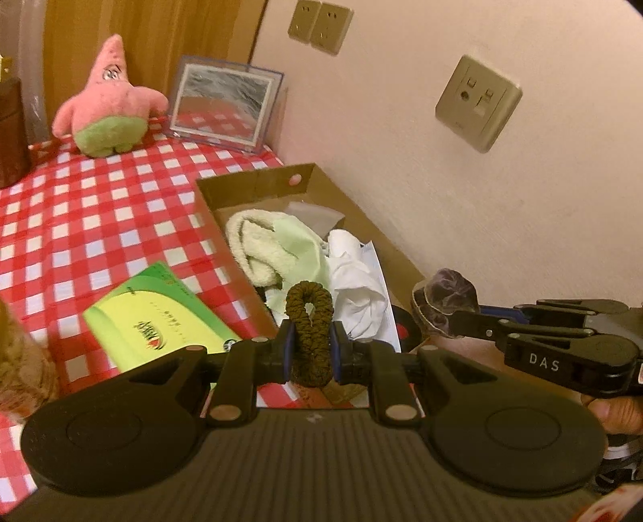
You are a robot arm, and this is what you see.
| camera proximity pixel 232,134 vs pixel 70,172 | Pixel 70,172 |
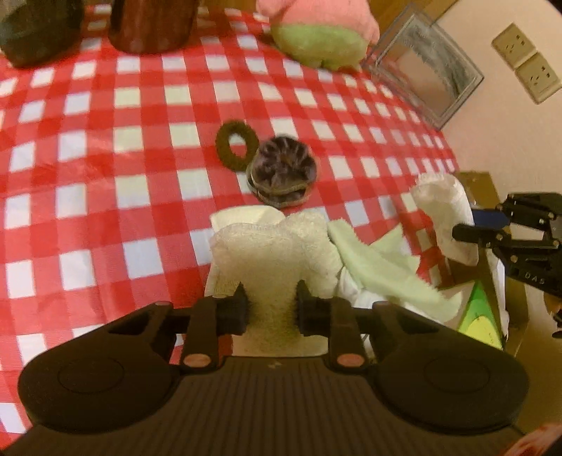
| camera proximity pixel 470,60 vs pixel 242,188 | Pixel 242,188 |
